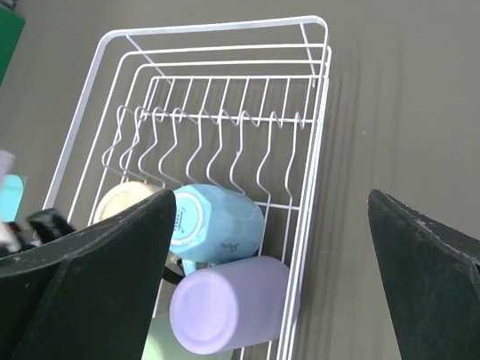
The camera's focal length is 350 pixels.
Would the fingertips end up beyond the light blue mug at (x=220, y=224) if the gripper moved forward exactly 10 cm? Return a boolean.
True

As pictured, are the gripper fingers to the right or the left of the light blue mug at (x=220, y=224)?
right

